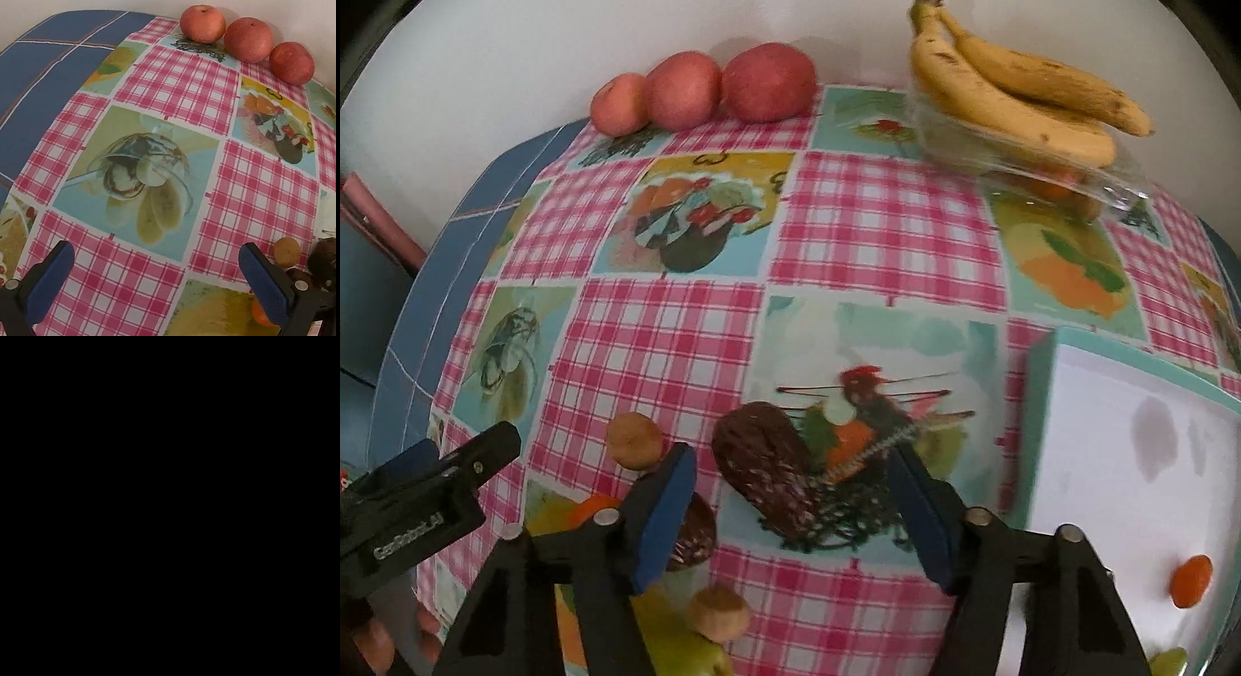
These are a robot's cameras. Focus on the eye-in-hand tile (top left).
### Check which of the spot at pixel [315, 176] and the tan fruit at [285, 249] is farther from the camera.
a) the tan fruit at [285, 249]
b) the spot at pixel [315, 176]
b

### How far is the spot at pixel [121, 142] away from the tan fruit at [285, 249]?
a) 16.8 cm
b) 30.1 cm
a

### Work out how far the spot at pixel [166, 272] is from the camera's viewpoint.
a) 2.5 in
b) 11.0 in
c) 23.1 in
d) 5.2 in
d

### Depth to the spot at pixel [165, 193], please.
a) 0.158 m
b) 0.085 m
a

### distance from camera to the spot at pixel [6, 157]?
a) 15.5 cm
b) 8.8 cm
a

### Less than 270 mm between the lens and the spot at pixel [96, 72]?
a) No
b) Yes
b

